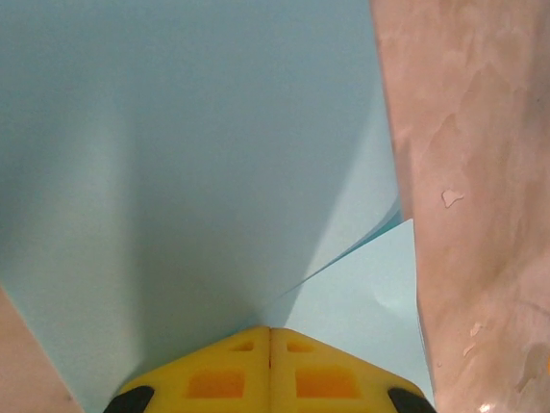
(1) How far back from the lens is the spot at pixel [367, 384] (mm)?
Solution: 66 millimetres
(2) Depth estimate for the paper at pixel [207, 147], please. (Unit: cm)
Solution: 7.8 centimetres
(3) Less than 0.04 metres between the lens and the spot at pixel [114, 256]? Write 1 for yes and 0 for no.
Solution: 0
